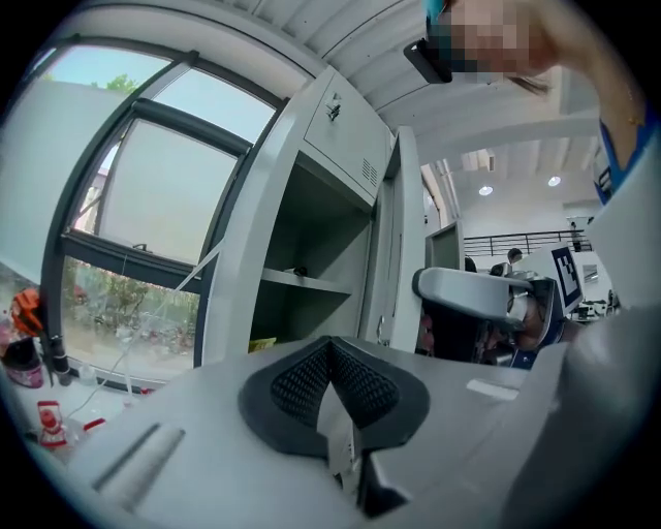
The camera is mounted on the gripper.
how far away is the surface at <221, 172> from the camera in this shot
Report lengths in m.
Approx. 0.763 m.
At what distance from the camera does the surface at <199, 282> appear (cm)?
Approx. 63.8 cm.
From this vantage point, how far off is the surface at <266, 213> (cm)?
Approx. 20.5 cm.
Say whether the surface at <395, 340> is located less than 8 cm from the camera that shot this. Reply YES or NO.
NO.
